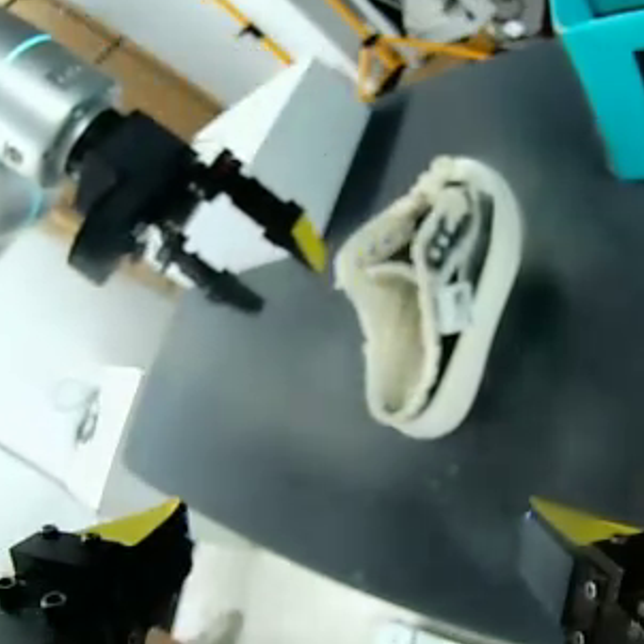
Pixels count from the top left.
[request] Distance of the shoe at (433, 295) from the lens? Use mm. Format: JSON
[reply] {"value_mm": 309}
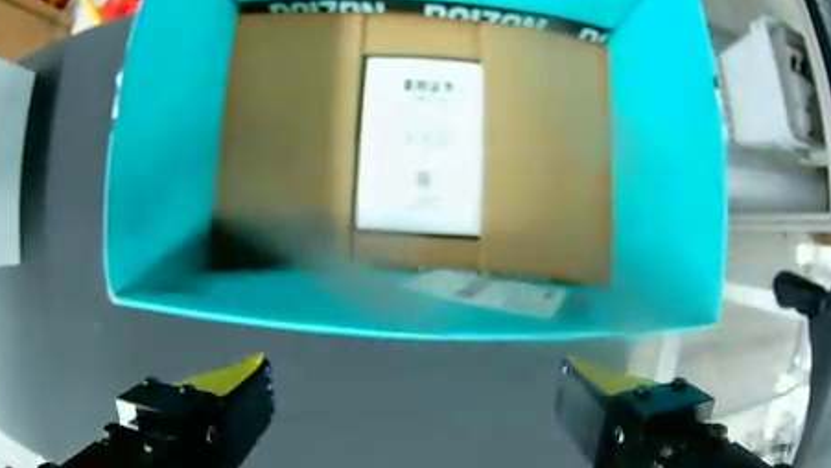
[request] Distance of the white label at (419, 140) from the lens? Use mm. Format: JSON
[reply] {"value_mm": 348}
